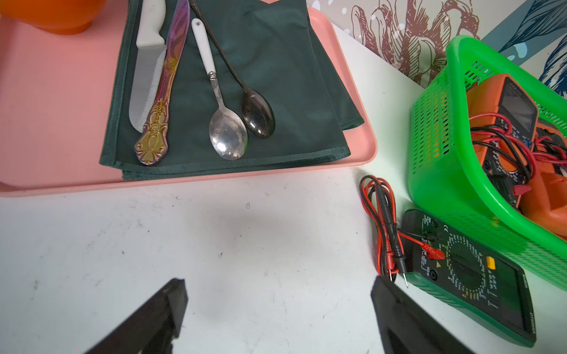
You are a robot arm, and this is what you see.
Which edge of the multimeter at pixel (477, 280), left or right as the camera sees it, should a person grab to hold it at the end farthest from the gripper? Right.
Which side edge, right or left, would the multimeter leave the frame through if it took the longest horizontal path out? Left.
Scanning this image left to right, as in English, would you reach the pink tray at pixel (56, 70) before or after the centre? Before.
